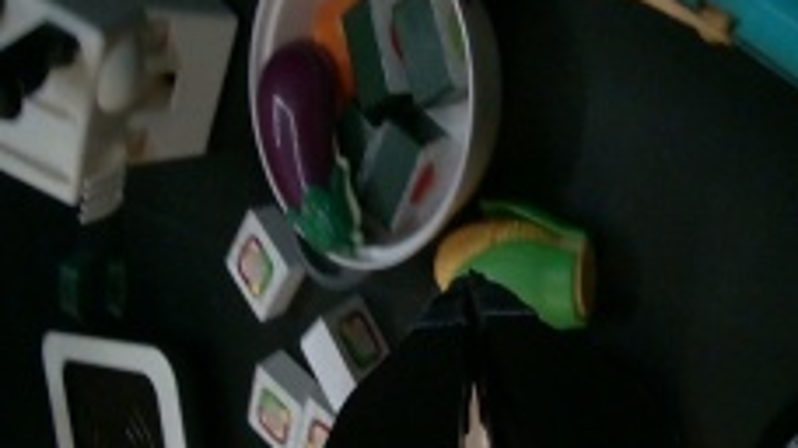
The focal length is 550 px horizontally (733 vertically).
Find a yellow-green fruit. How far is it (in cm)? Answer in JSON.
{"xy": [512, 257], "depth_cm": 22.8}
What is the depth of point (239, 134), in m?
0.32
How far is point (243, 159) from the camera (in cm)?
32.4
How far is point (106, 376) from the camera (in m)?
0.38
